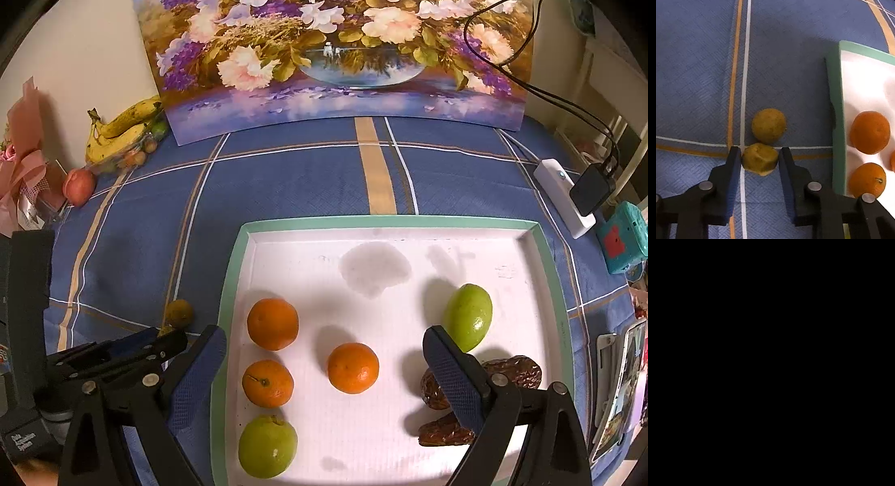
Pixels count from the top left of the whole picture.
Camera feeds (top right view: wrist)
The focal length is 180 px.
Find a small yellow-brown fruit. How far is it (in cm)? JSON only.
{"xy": [760, 162], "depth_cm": 11.0}
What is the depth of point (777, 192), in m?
0.129
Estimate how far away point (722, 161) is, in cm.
12.9
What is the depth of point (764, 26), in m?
0.167
